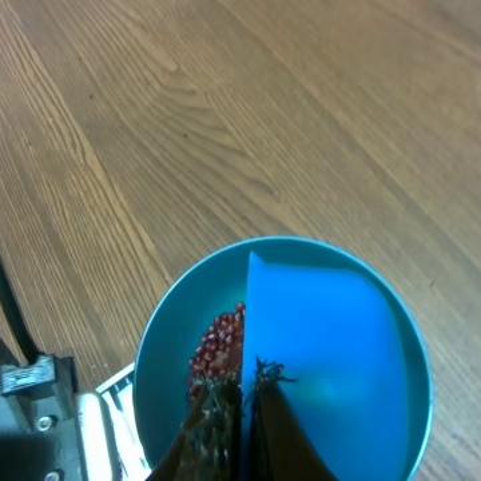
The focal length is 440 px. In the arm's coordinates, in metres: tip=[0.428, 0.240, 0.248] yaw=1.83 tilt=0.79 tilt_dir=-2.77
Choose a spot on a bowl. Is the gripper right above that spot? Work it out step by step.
Bowl: pixel (207, 291)
Going straight down, the gripper lands at: (293, 400)
Offset right in the image ≈ -0.053 m
Offset up in the image ≈ 0.069 m
Image right, in the arm's axes = (cos(yaw), sin(yaw)) = (cos(1.83), sin(1.83)) = (-0.256, 0.967)
Image up, in the arm's axes = (-sin(yaw), cos(yaw)) = (-0.967, -0.256)
Move = offset right · image right + offset up · image up = -0.053 · (-0.256, 0.967) + 0.069 · (-0.967, -0.256) = (-0.053, -0.069) m
New position = tip + move = (0.428, 0.240) + (-0.053, -0.069) = (0.375, 0.171) m
Distance to move = √((-0.053)² + (-0.069)²) = 0.087 m
Lined up (within 0.02 m)? 0.087 ≥ 0.02, so no
